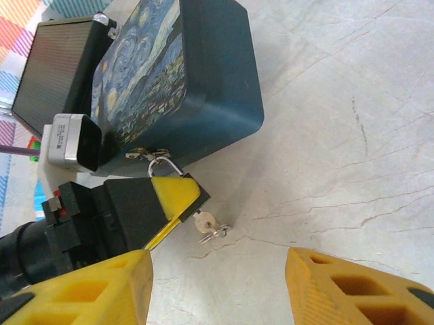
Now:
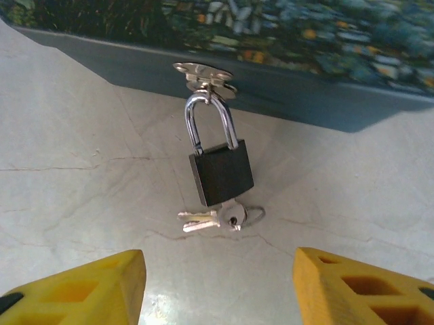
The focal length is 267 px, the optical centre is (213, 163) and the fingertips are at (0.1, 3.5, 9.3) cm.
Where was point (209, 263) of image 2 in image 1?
[224, 266]
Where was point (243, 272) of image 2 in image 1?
[244, 264]
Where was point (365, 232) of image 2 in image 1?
[305, 206]
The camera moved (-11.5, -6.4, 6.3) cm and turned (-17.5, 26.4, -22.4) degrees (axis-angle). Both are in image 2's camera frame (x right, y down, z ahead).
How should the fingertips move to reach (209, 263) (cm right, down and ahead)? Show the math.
In image 1: (224, 266)
Lens distortion: small
Corrected for the turn = (224, 266) rotated by (17.5, -26.4, 22.4) degrees = (72, 158)
Parallax in x = 72 - 209 = -137 px
Pixels from centre = 72 - 213 = -141 px
Depth = (focal length * move right - pixels from centre * move ahead) / parallax = (267 * (-11.5) - (-141) * 6.3) / (-137) = (-3070.5 - (-888.3)) / (-137) = -2182.2 / (-137) = 15.9 cm
Right of the camera = (x - centre x) * depth / focal length = (209 - 213) * 15.9 / 267 = -0.2 cm
Down from the camera = (y - centre y) * depth / focal length = (263 - 163) * 15.9 / 267 = 6.0 cm
From the fingertips = (right, down, depth) - fingertips = (-0.2, 6.0, 15.9) - (0.1, 3.5, 9.3) = (-0.3, 2.5, 6.6) cm
Between the fingers? no
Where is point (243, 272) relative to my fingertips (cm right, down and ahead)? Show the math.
In image 1: (244, 264)
Lens distortion: small
Corrected for the turn = (244, 264) rotated by (17.5, -26.4, 22.4) degrees = (95, 163)
Parallax in x = 95 - 243 = -148 px
Pixels from centre = 95 - 213 = -118 px
Depth = (focal length * move right - pixels from centre * move ahead) / parallax = (267 * (-11.5) - (-118) * 6.3) / (-148) = (-3070.5 - (-743.4)) / (-148) = -2327.1 / (-148) = 15.7 cm
Right of the camera = (x - centre x) * depth / focal length = (243 - 213) * 15.7 / 267 = 1.8 cm
Down from the camera = (y - centre y) * depth / focal length = (272 - 163) * 15.7 / 267 = 6.4 cm
From the fingertips = (right, down, depth) - fingertips = (1.8, 6.4, 15.7) - (0.1, 3.5, 9.3) = (1.7, 2.9, 6.4) cm
Between the fingers? no
